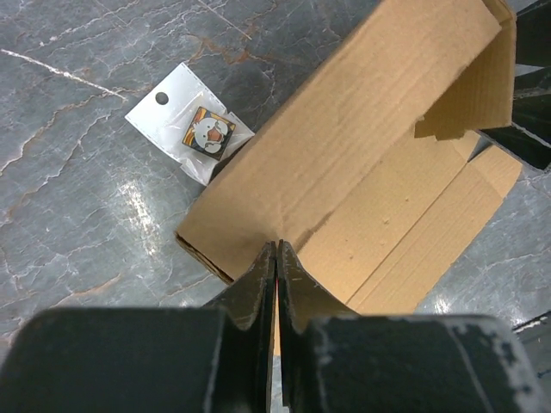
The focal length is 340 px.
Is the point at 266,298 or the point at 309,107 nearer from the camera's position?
the point at 266,298

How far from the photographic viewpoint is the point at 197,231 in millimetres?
142

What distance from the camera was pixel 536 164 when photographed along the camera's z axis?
0.657 ft

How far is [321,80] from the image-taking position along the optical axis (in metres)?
0.14

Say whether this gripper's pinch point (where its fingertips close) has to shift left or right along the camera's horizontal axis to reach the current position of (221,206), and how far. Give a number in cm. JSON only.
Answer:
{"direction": "left", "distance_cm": 2.2}

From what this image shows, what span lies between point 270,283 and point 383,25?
122 millimetres

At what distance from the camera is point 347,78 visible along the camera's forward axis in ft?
0.48

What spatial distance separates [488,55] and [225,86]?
152 mm

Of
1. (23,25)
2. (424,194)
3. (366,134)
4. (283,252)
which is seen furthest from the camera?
(424,194)

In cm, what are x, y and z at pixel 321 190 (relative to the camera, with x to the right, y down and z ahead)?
(1.8, -0.7, 14.9)

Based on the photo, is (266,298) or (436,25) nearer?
(266,298)

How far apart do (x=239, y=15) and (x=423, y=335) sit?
0.23m

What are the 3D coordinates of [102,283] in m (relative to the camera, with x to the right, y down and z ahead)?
(-0.120, 0.051, 0.225)

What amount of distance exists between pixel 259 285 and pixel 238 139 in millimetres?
152

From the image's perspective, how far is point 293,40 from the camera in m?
0.23

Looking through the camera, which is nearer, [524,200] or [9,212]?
[9,212]

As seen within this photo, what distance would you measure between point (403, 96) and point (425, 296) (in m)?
0.20

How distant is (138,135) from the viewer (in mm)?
214

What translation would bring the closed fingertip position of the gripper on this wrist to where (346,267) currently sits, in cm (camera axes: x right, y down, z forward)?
(5.4, 2.7, 11.4)

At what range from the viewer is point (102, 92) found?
20.6 cm

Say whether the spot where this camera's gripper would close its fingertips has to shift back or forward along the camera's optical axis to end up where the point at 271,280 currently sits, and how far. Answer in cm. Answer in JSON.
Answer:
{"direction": "back", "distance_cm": 4.7}

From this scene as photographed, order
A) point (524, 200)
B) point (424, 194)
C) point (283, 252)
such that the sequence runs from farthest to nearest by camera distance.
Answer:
point (524, 200) → point (424, 194) → point (283, 252)

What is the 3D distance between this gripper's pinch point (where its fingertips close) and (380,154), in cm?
6.4

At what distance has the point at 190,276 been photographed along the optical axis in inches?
9.38

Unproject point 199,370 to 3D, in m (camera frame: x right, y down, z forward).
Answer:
(-0.008, 0.016, 0.032)

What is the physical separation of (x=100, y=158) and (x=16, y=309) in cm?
11.2

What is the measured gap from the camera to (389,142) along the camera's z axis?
152mm
